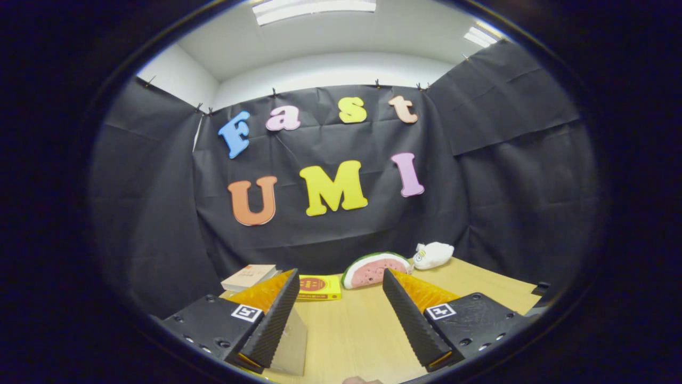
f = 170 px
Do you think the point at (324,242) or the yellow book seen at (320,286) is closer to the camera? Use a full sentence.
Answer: Weighing the point at (324,242) against the yellow book seen at (320,286) for camera distance, the nearer is the yellow book seen at (320,286).
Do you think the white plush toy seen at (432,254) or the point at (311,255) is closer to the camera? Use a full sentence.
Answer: Weighing the white plush toy seen at (432,254) against the point at (311,255) for camera distance, the nearer is the white plush toy seen at (432,254).
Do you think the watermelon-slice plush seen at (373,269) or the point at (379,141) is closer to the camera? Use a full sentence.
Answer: Weighing the watermelon-slice plush seen at (373,269) against the point at (379,141) for camera distance, the nearer is the watermelon-slice plush seen at (373,269).
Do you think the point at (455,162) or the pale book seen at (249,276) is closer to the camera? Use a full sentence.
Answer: Weighing the point at (455,162) against the pale book seen at (249,276) for camera distance, the nearer is the pale book seen at (249,276).
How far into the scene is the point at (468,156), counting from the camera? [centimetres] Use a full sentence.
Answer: The point at (468,156) has a depth from the camera of 101.0 centimetres.
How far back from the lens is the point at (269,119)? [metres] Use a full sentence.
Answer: The camera is separated from the point at (269,119) by 1.026 metres.
